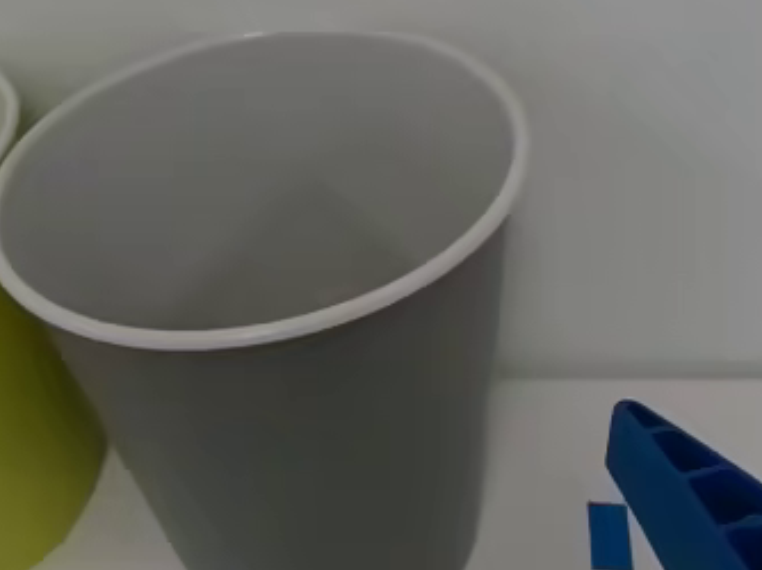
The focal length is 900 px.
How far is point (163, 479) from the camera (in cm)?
34.1
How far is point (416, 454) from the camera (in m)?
0.331
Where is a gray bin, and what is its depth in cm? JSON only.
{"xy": [258, 434], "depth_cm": 29.8}
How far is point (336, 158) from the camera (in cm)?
43.8
